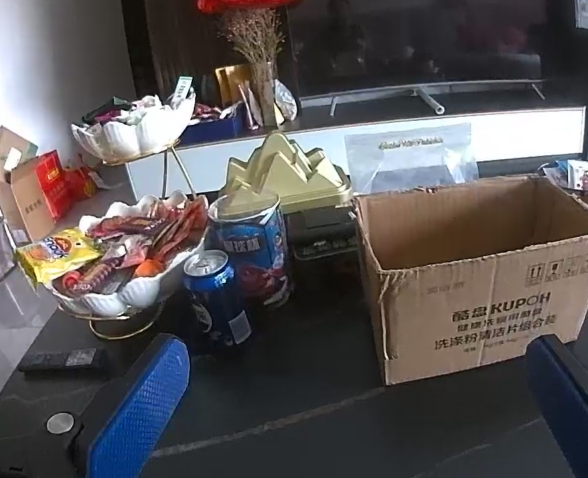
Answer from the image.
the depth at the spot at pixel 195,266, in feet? 1.5 feet
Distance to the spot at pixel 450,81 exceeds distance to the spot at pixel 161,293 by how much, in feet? 3.8 feet
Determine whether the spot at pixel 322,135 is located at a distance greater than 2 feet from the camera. yes
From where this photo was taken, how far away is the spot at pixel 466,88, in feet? 5.4 feet
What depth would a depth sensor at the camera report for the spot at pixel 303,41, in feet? 5.2 feet
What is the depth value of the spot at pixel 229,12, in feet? 4.8 feet
